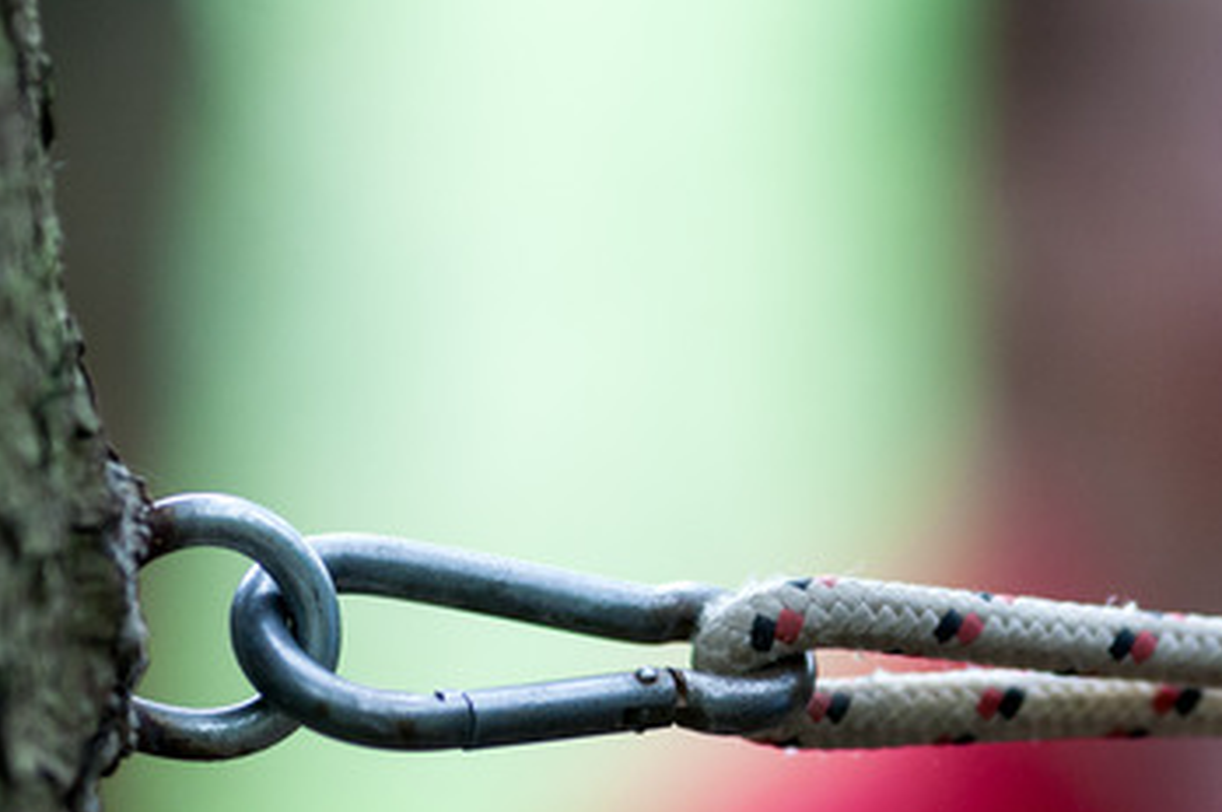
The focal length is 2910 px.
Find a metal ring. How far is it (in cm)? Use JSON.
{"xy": [295, 593], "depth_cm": 35.3}
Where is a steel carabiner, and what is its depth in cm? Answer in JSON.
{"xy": [512, 603], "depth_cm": 35.8}
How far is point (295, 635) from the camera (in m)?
0.355
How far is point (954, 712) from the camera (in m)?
0.405
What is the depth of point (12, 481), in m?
0.307
